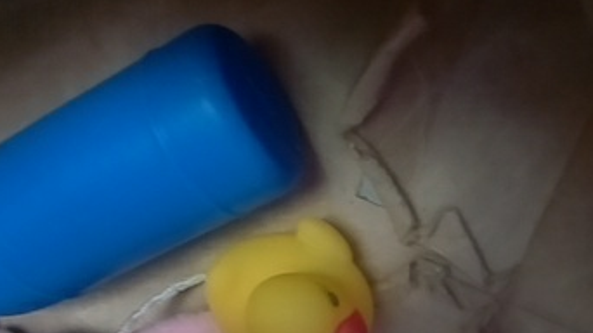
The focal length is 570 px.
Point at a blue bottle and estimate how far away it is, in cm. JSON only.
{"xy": [97, 222], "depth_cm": 10.1}
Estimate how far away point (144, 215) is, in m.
0.101
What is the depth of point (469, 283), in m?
0.124
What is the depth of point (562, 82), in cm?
11.5
